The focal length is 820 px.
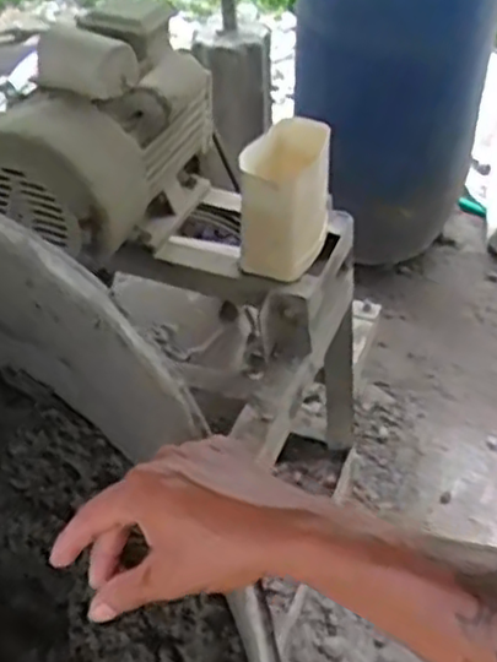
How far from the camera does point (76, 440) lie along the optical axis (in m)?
0.82

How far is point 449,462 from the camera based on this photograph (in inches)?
70.56

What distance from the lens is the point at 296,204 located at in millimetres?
1236

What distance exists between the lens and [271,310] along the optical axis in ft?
4.03

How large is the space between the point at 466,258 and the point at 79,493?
5.654 feet

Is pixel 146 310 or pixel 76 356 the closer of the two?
pixel 76 356

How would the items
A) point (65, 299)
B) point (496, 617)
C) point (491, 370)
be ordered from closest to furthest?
point (496, 617) → point (65, 299) → point (491, 370)

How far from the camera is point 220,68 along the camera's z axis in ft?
7.25

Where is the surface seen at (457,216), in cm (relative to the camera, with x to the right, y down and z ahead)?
(60.3, -33.2, 235.9)

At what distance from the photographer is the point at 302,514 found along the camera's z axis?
425 millimetres

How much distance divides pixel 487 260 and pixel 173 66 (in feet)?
4.37

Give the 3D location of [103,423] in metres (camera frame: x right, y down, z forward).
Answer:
(-0.142, 0.091, 0.817)

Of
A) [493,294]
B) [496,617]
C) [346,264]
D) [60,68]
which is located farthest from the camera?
[493,294]

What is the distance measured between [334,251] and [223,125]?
41.94 inches

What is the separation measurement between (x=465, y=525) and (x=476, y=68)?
1069 mm

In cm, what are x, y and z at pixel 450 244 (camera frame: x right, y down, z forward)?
(57.3, -24.5, 231.5)

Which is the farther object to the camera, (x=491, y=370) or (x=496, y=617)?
(x=491, y=370)

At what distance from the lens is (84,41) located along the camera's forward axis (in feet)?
3.62

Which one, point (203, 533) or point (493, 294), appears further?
point (493, 294)

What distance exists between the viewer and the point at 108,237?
1148 millimetres

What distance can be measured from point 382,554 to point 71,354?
435mm

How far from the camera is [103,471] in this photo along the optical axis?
80.6 cm

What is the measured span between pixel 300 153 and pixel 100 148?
30.1cm
